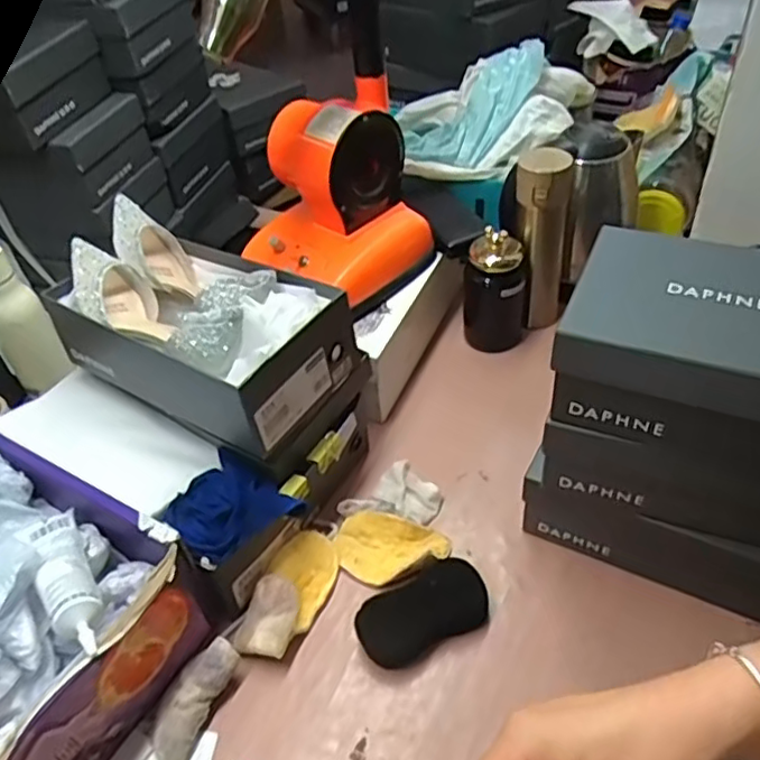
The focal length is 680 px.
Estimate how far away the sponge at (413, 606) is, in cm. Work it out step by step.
Edges: (360, 645), (483, 580)
True size ≈ 13.2 cm
Apparent size = √((483 − 360)² + (645 − 580)²) = 139 px
Depth = focal length × true size / apparent size = 680 × 13.2 / 139 = 64.6 cm
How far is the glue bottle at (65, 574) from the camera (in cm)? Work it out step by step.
Edges: (46, 519), (90, 655)
True size ≈ 12.0 cm
Apparent size = √((90 − 46)² + (655 − 519)²) = 143 px
Depth = focal length × true size / apparent size = 680 × 12.0 / 143 = 57.1 cm
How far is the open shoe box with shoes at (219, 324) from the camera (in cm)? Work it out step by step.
Edges: (71, 246), (361, 392)
True size ≈ 33.7 cm
Apparent size = √((361 − 71)² + (392 − 246)²) = 325 px
Depth = focal length × true size / apparent size = 680 × 33.7 / 325 = 70.5 cm
